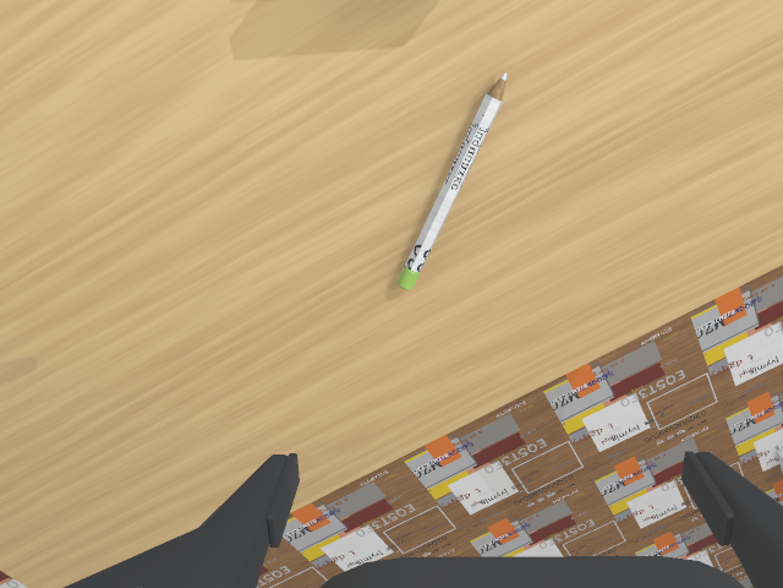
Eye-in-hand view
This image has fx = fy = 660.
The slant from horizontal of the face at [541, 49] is 0°.
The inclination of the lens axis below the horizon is 58°.
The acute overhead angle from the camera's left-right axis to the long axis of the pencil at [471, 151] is 68°.
